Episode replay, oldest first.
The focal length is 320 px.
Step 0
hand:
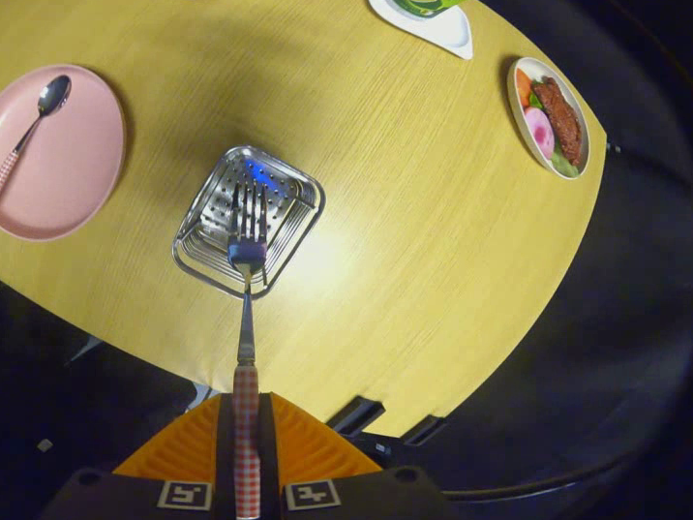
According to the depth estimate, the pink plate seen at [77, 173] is 0.21 metres from the camera.
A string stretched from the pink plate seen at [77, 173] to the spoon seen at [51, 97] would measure 0.11 metres.
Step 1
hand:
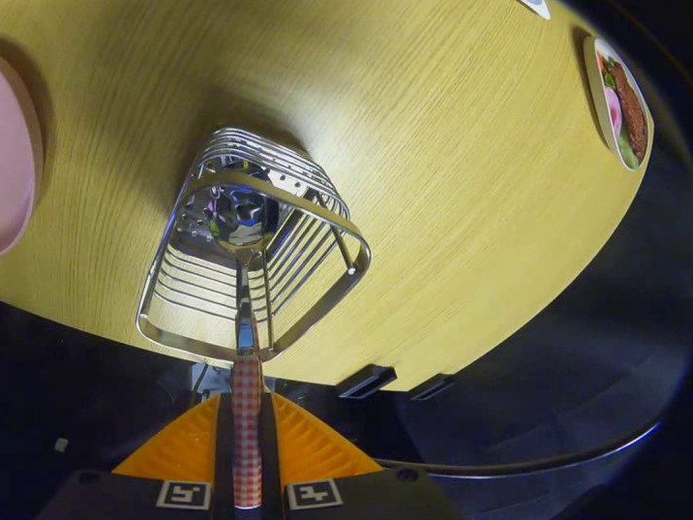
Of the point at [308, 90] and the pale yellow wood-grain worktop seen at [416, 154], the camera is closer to the point at [308, 90].
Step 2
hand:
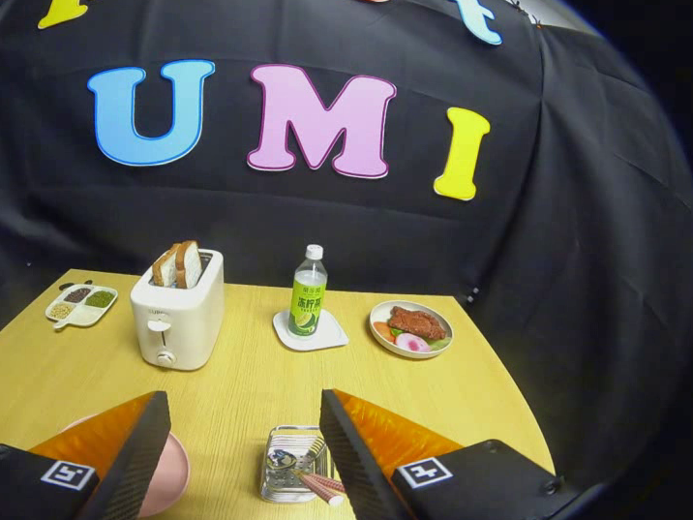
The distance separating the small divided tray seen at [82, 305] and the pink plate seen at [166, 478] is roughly 0.54 metres.
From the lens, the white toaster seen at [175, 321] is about 0.42 metres away.
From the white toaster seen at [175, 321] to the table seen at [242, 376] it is 0.17 metres.
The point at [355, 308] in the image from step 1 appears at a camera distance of 0.31 metres.
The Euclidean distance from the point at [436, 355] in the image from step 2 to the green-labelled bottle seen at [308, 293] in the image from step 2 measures 0.32 metres.
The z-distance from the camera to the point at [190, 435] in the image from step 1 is 0.08 metres.
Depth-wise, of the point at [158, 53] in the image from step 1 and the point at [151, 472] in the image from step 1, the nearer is the point at [151, 472] in the image from step 1.
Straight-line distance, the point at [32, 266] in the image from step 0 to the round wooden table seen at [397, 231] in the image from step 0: 0.41 metres.
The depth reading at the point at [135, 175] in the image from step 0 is 0.24 metres.
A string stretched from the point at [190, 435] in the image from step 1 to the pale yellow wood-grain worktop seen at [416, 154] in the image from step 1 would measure 0.22 metres.
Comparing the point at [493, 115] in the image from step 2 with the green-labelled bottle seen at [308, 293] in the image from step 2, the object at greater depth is the point at [493, 115] in the image from step 2.
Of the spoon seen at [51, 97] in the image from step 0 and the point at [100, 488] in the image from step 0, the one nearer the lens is the point at [100, 488] in the image from step 0.
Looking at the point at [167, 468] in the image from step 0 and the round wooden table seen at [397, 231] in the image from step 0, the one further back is the round wooden table seen at [397, 231] in the image from step 0.
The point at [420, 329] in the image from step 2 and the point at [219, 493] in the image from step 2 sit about 0.54 metres from each other.
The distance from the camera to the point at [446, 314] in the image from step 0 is 0.39 metres.
